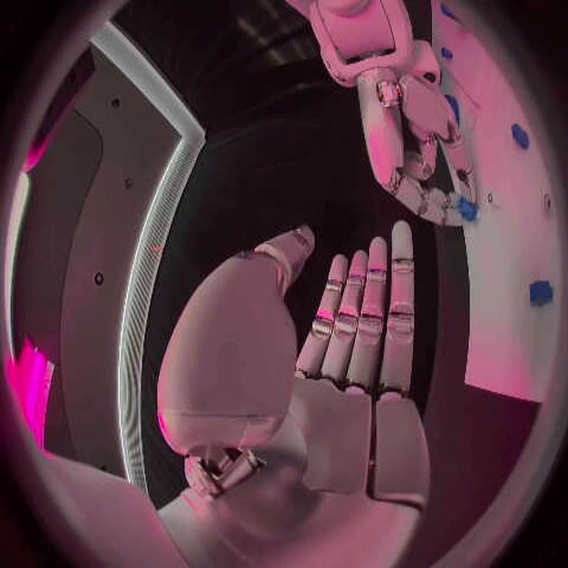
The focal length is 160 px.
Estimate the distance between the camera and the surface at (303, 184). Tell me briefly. Roughly 0.754 m from the viewpoint.
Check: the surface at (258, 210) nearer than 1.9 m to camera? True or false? True.
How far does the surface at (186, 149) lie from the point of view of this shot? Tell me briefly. Close to 1.203 m.
